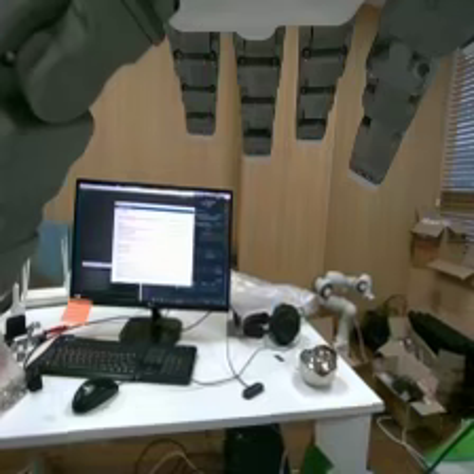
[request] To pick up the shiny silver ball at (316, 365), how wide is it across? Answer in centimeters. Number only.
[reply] 10.6
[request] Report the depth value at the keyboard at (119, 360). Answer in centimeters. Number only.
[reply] 84.2
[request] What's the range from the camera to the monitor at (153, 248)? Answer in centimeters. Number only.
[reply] 100.8
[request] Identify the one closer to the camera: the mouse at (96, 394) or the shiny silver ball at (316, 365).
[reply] mouse
